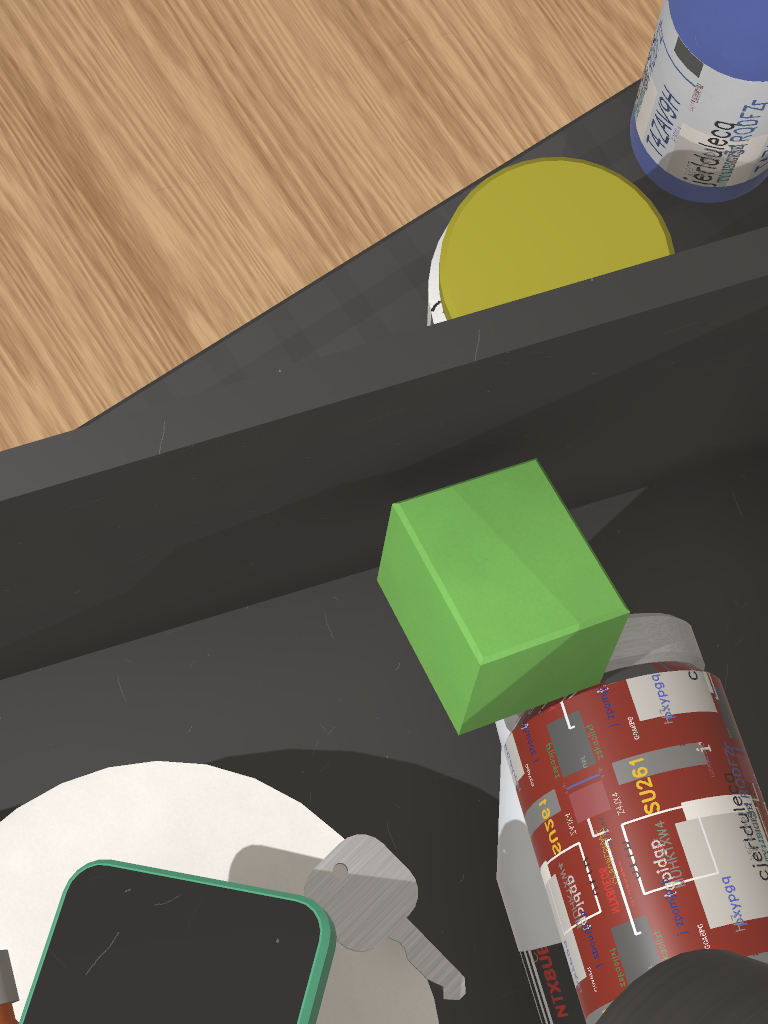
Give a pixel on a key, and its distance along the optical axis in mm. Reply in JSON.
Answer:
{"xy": [378, 907], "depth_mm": 460}

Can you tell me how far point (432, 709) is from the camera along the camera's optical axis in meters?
0.60

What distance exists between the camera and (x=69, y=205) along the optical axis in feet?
4.97

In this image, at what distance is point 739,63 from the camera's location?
20.87 inches

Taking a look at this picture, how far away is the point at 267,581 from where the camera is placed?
0.57m

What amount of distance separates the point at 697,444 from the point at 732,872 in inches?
6.15

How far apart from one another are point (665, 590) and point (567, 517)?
0.15 m

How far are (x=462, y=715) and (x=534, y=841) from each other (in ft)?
0.18

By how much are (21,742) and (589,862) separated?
0.22 meters

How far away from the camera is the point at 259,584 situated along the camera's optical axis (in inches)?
22.55

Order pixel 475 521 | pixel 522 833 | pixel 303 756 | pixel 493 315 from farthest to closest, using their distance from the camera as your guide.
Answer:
1. pixel 303 756
2. pixel 522 833
3. pixel 475 521
4. pixel 493 315

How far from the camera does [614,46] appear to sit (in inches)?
60.49

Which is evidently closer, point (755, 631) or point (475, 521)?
point (475, 521)

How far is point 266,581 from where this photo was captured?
57.1 centimetres

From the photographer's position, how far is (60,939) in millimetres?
424

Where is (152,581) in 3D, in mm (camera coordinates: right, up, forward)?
(-68, -20, 519)

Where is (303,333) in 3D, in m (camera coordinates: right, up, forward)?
(-0.029, 0.063, 0.627)

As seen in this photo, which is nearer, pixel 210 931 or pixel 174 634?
pixel 210 931
